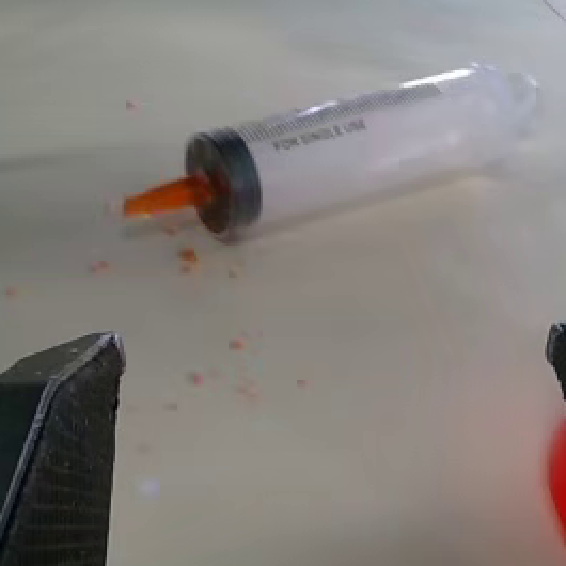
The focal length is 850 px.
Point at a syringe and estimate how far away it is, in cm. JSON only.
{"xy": [353, 146], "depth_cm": 31.2}
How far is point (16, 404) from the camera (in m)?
0.076
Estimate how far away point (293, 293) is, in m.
0.290
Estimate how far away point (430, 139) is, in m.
0.332
